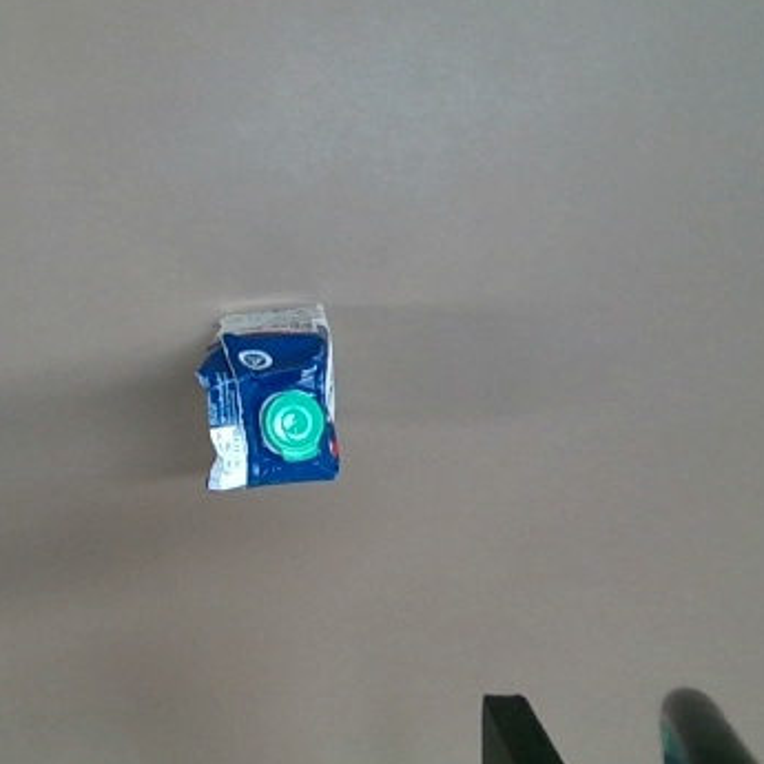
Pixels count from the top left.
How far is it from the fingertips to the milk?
Approximately 27.4 cm.
